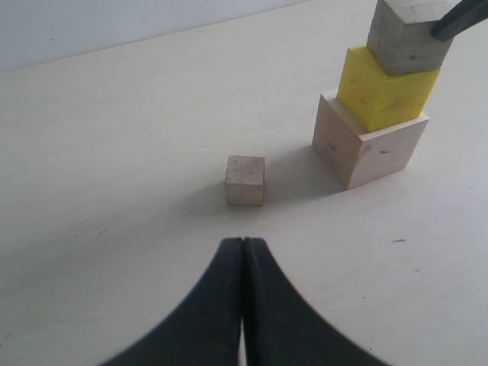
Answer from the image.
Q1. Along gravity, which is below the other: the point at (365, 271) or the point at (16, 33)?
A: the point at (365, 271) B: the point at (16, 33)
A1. A

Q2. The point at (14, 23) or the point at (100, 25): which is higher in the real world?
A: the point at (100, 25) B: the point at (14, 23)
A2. B

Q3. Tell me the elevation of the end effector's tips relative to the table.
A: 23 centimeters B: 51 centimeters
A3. A

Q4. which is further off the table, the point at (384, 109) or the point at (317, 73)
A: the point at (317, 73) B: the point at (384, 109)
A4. B

